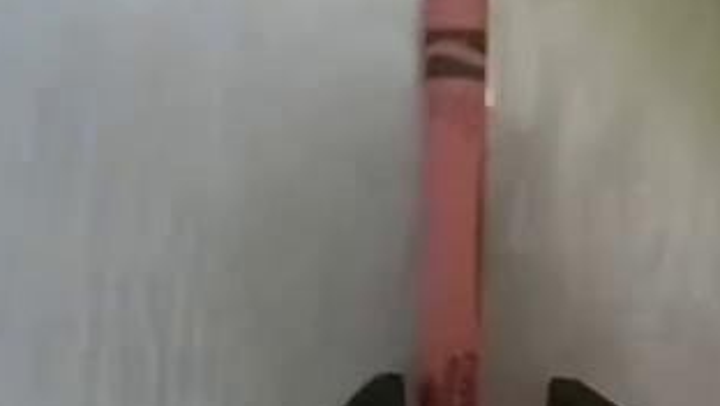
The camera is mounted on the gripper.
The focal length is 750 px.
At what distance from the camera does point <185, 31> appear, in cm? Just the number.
12.2
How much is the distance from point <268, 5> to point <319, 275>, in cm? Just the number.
4.3
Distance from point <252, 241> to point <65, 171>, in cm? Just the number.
3.1
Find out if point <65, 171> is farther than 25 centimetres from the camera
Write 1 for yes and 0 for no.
0
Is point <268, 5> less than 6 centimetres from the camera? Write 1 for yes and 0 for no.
0
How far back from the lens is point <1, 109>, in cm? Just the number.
12.0
